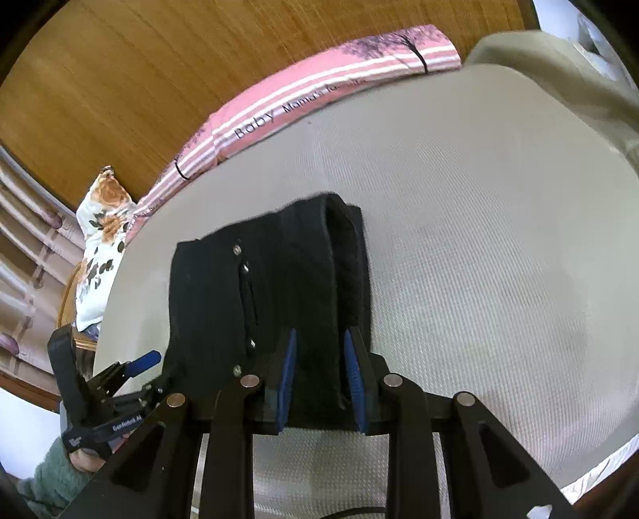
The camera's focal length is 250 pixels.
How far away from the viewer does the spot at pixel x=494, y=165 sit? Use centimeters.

It's roughly 19.0 centimeters from the lens.

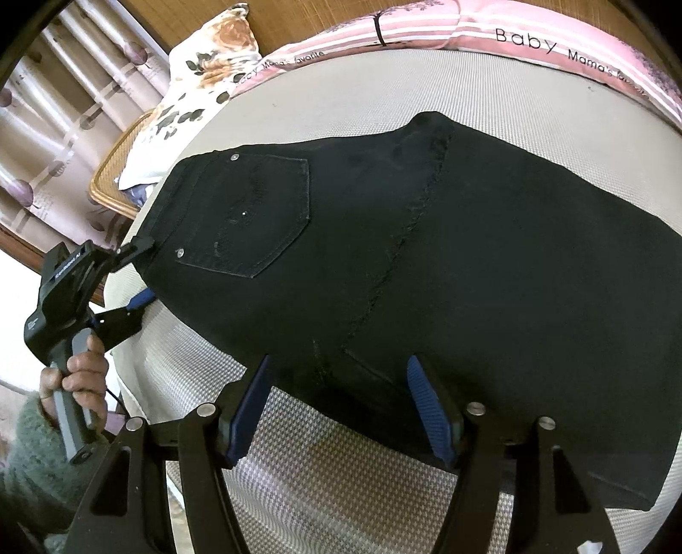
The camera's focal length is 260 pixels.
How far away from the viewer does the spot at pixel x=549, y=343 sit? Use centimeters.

It's roughly 10.2 centimeters from the lens.

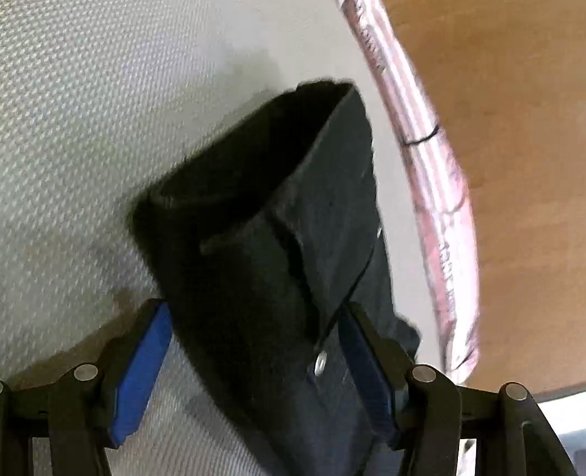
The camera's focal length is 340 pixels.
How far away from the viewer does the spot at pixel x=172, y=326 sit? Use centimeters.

It's roughly 11.4 centimeters from the lens.

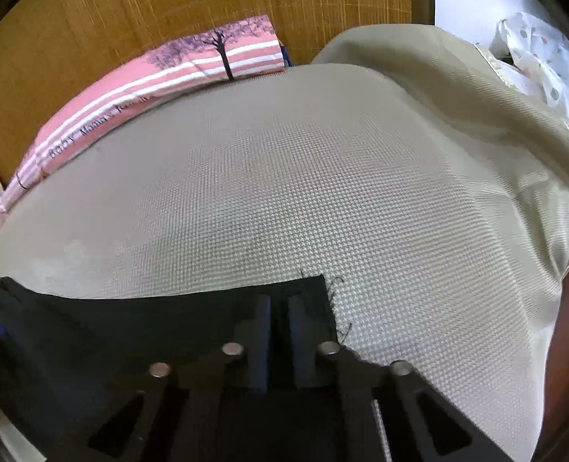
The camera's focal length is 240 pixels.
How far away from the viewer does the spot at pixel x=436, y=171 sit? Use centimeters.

It's roughly 17.9 centimeters from the lens.

